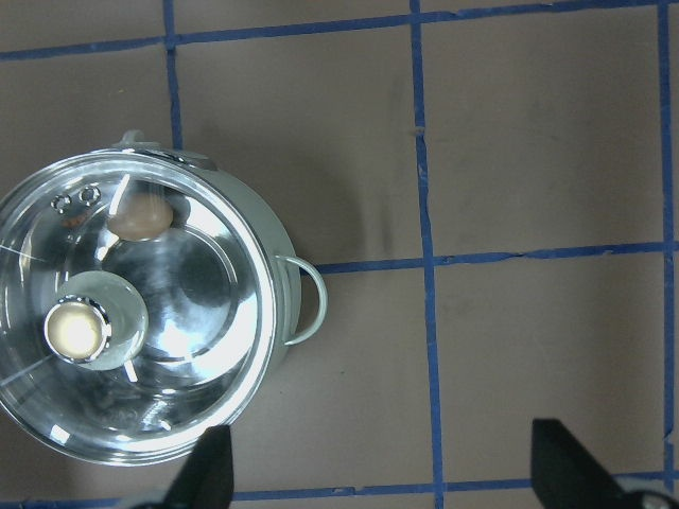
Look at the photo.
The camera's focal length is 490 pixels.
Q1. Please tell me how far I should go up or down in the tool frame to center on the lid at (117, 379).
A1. down 80 millimeters

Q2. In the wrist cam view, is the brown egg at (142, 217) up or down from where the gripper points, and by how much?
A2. up 65 millimeters

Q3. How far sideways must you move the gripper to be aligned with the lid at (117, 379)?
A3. left 215 millimeters

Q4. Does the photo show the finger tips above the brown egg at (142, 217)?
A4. no

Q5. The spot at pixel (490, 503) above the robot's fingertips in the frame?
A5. no

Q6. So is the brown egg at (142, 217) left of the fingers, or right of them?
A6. left

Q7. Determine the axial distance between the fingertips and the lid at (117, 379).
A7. 276 millimeters

